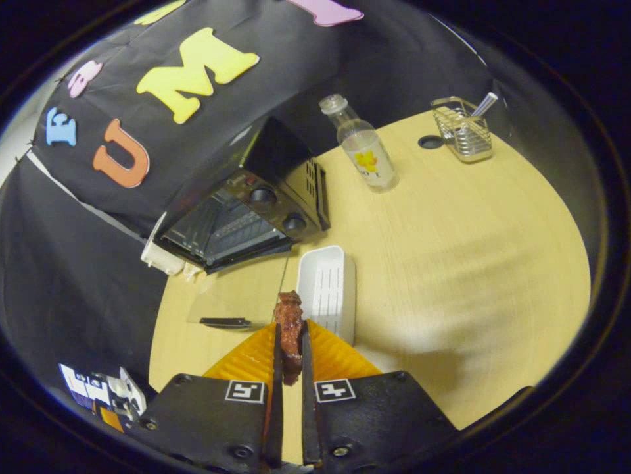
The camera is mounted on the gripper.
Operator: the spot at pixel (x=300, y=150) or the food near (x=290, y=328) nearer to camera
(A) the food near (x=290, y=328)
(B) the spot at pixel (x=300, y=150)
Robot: A
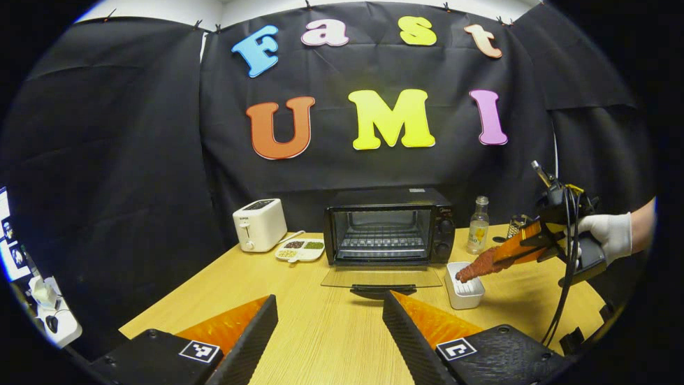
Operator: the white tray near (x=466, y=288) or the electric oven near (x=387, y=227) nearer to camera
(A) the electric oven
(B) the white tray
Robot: B
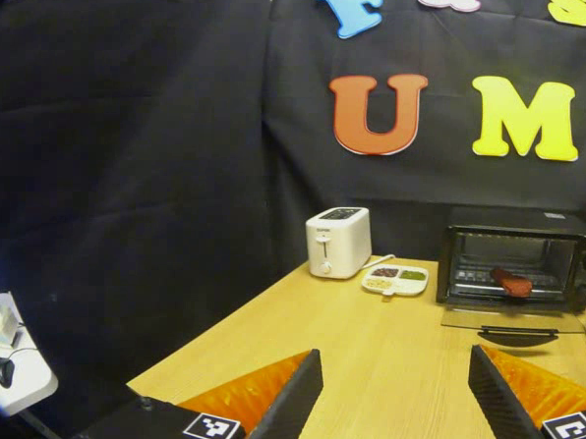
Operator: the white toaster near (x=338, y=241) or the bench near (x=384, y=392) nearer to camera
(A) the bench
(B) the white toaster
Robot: A
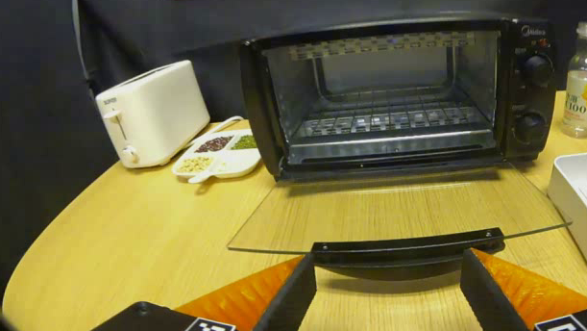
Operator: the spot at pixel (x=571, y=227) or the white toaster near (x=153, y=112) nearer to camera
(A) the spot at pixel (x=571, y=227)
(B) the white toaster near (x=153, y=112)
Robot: A
